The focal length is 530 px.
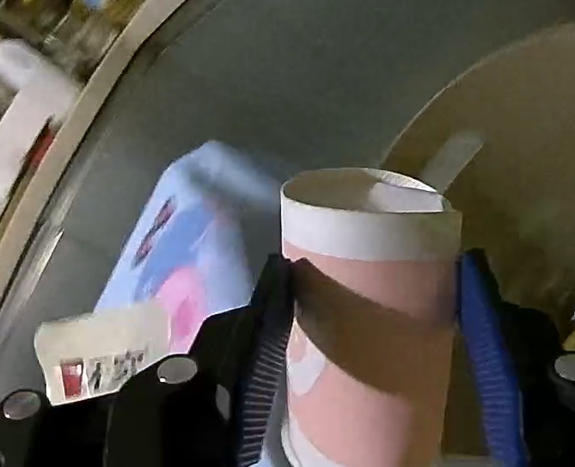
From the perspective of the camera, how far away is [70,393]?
189 millimetres

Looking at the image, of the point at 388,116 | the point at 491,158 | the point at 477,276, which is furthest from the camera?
the point at 388,116

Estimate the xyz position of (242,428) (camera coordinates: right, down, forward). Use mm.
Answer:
(-8, 30, 78)

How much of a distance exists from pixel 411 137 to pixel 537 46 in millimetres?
94

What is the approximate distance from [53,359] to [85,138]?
811 mm

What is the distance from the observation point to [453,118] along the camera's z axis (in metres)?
0.296

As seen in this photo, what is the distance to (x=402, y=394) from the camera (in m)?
0.117

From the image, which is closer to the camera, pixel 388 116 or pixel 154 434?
pixel 154 434

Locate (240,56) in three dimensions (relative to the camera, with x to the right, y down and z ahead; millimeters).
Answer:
(-77, -267, 776)

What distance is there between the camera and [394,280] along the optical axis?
0.113m

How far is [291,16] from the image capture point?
23.63 inches

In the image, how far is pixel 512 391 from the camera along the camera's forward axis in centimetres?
7.5

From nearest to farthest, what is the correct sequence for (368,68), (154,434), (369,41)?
1. (154,434)
2. (369,41)
3. (368,68)

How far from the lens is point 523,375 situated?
0.254 ft

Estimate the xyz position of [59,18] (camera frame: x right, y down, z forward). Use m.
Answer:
(-0.620, -0.527, 1.217)

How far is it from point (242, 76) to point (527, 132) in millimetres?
641

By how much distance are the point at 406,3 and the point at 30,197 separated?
737 mm

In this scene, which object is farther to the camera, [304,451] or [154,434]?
[304,451]

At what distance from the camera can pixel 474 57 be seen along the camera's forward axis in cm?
49.0

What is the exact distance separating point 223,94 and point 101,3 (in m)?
0.404

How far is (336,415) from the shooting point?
0.123 metres

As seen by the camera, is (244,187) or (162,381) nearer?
(162,381)
